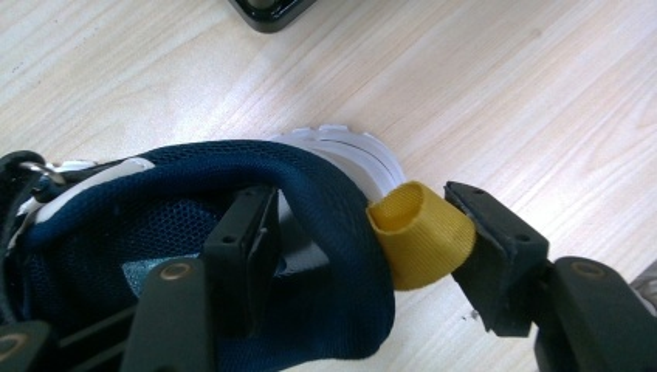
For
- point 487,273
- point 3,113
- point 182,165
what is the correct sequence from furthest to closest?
point 3,113, point 182,165, point 487,273

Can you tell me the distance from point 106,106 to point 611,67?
0.893ft

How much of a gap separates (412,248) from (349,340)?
31 mm

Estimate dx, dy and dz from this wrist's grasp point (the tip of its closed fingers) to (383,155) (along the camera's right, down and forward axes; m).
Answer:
(0.018, -0.023, 0.060)

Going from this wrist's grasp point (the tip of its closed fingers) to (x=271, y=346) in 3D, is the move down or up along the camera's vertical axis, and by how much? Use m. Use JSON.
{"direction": "down", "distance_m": 0.039}

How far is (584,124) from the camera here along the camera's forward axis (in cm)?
19.1

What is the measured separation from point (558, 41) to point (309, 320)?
7.86 inches

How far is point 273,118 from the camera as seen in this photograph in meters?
0.172

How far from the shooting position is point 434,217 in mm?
79

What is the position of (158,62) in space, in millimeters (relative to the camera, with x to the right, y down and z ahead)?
(-84, -61, 164)

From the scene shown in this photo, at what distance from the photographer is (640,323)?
55 millimetres

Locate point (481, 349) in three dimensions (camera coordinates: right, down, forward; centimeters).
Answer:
(8.8, 9.5, 19.4)

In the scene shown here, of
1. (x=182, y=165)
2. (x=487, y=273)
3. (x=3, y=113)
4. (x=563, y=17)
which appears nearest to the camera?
(x=487, y=273)

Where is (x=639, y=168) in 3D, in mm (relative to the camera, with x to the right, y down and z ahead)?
(183, -11, 197)

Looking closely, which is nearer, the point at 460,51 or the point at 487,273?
the point at 487,273

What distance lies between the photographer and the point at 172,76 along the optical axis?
165mm

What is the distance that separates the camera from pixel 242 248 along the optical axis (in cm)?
6.9

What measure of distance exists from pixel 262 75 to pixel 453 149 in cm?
10.9

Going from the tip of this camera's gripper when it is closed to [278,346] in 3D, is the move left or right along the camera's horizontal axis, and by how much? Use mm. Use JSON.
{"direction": "left", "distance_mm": 24}

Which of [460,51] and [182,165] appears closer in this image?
[182,165]

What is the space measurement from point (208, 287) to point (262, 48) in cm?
13.8

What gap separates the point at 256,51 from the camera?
16.8cm

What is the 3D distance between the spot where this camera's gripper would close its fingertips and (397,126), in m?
0.081

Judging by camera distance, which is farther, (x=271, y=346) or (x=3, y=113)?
(x=3, y=113)

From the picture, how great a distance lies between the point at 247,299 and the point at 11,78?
17.5 centimetres

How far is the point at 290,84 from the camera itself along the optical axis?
17.2 centimetres

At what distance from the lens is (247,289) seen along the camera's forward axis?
70mm
